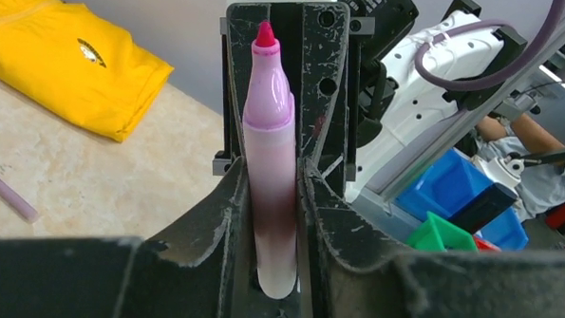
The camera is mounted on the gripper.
Q1. Looking at the pale pink pen at (x=268, y=115), how wide is it, in centimeters? Tell me briefly.
A1. I'd say 1.5 centimetres.

